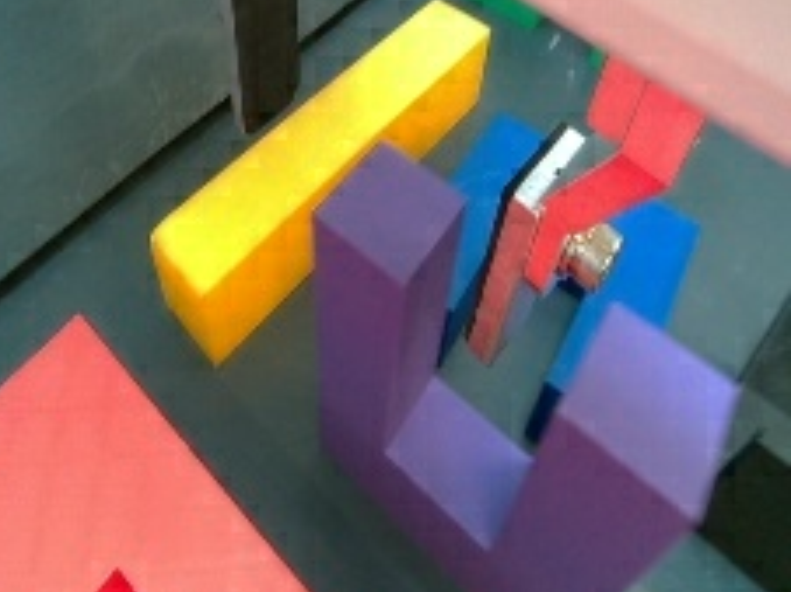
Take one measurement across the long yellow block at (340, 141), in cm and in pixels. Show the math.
Physical size ≈ 19.9 cm
Opposite edges: (172, 310), (467, 15)
Size in pixels = √((467 − 172)² + (310 − 15)²) = 417 px
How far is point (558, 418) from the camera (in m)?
0.118
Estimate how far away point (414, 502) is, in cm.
18.8
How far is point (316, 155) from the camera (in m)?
0.250
